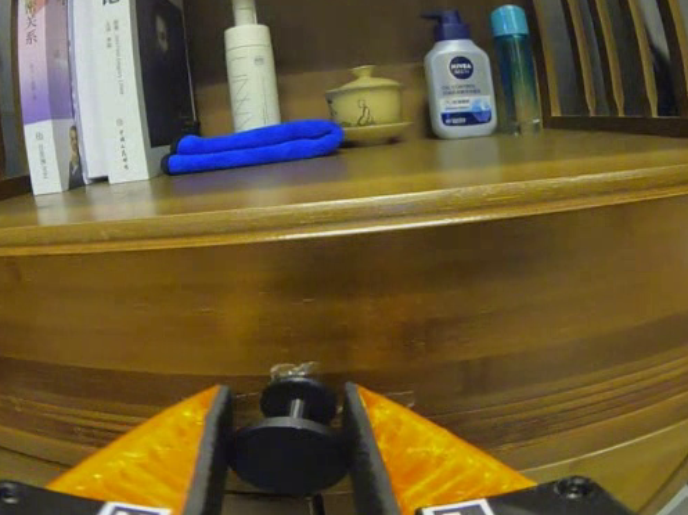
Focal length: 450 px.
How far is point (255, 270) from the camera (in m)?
0.135
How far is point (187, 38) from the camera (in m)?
0.483
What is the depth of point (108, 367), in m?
0.154
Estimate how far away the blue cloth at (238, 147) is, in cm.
35.2
